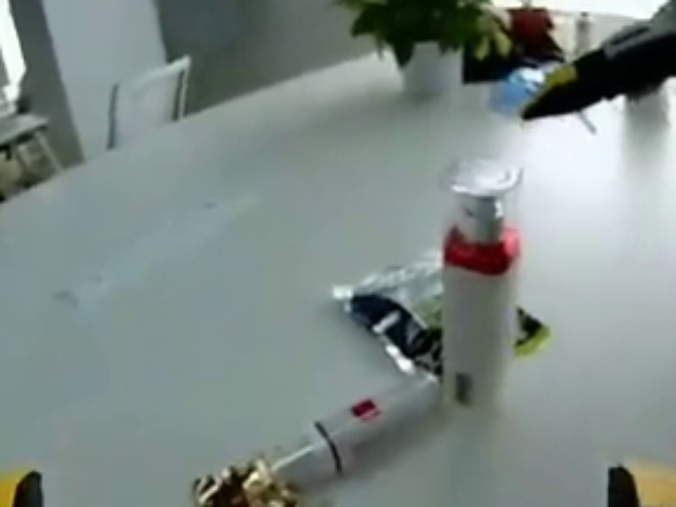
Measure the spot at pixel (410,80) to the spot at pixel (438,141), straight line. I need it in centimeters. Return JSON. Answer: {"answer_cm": 33.4}
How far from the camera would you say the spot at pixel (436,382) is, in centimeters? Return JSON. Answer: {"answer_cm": 30.7}
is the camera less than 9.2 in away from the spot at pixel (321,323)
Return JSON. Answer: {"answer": false}
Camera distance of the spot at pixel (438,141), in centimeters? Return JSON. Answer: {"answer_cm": 78.0}
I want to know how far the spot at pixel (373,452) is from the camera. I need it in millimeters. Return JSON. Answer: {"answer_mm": 297}
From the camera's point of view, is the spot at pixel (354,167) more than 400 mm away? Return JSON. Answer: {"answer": true}
